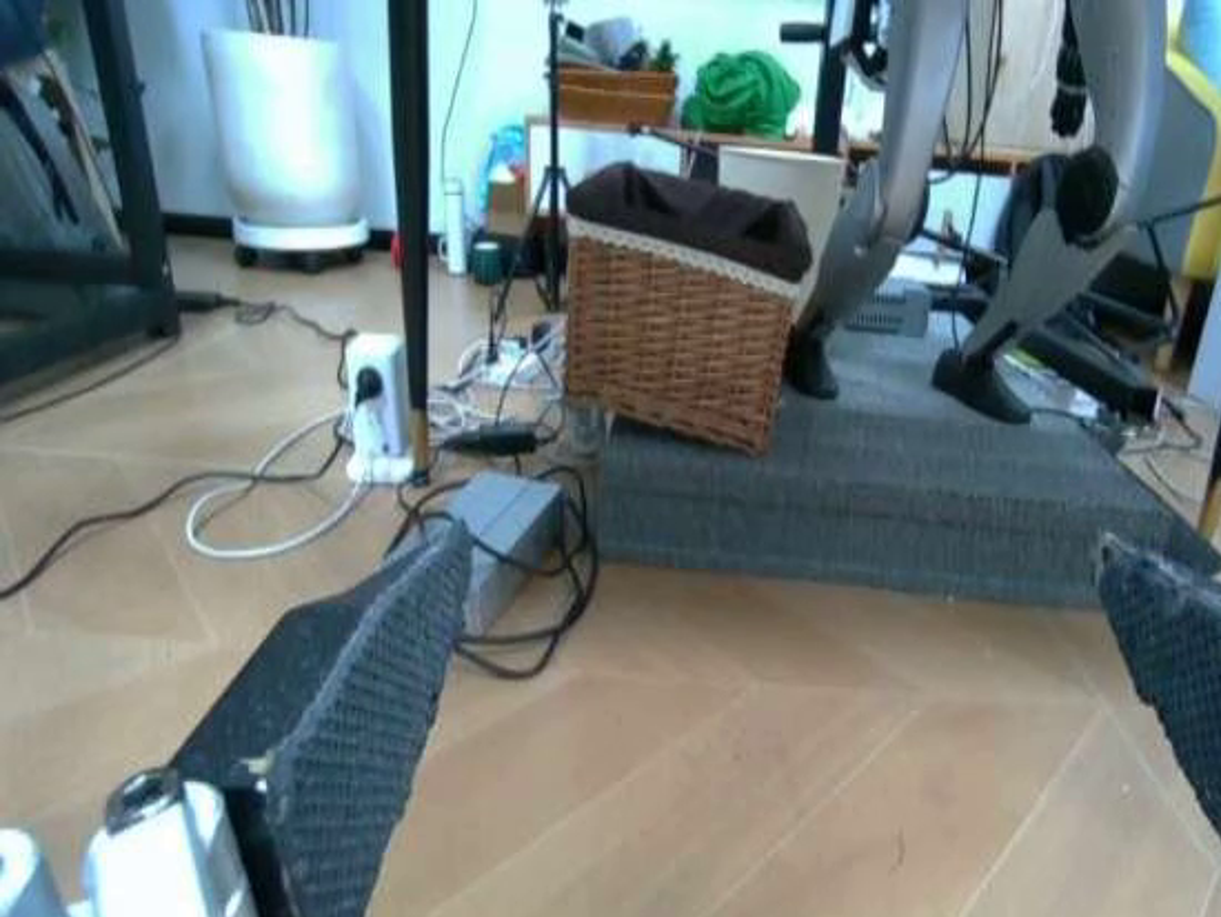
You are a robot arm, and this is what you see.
Range to the wicker basket seen at <678, 331>?
94.5 cm
longest dimension the wicker basket seen at <678, 331>
28.3 cm
